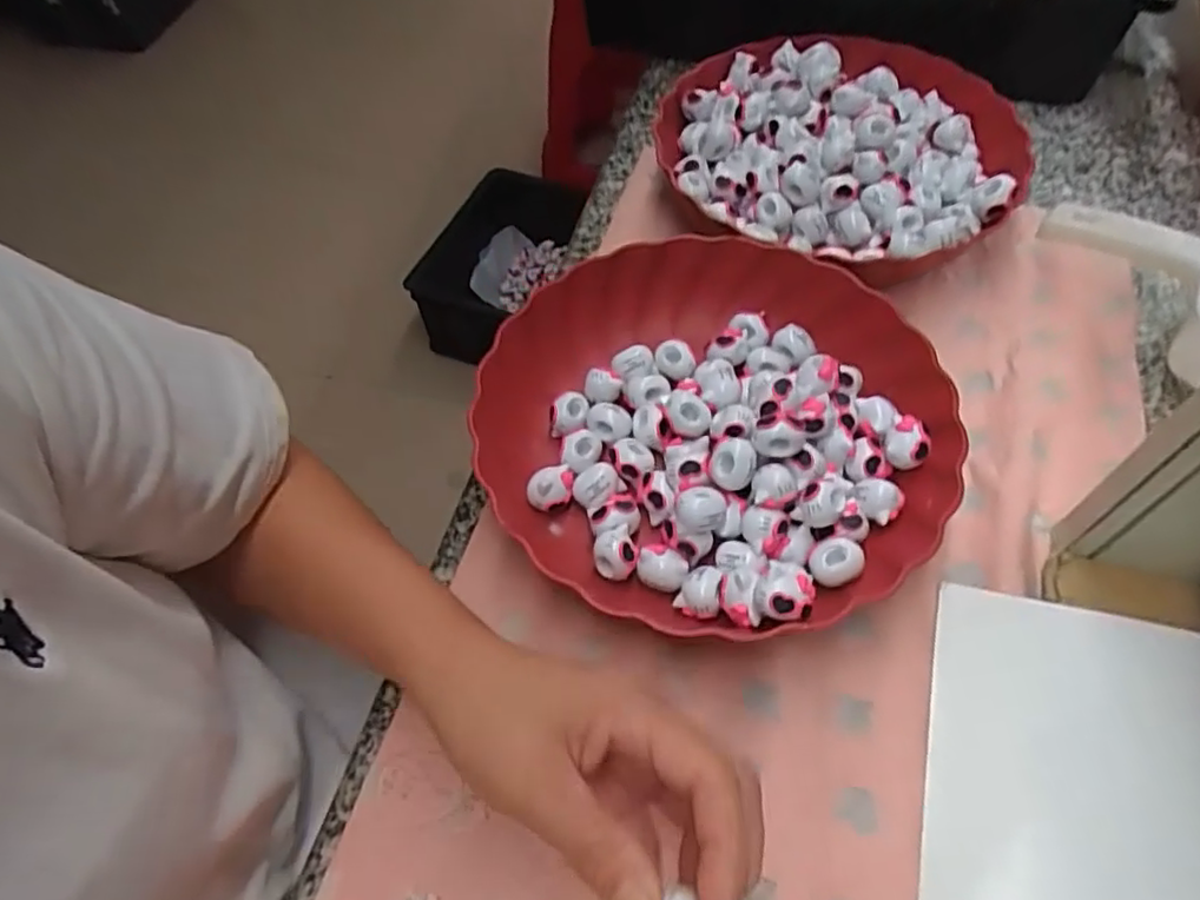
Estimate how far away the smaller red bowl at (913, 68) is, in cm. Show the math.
Edge pixels: (665, 95), (1022, 203)
True size ≈ 26.0 cm
Size in pixels = √((1022 - 665)² + (203 - 95)²) = 373 px
Focal length ≈ 730 px
Depth = focal length × true size / size in pixels = 730 × 26.0 / 373 = 50.9 cm
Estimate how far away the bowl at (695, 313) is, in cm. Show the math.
Edge pixels: (470, 437), (969, 440)
True size ≈ 27.2 cm
Size in pixels = √((969 - 470)² + (440 - 437)²) = 499 px
Depth = focal length × true size / size in pixels = 730 × 27.2 / 499 = 39.8 cm
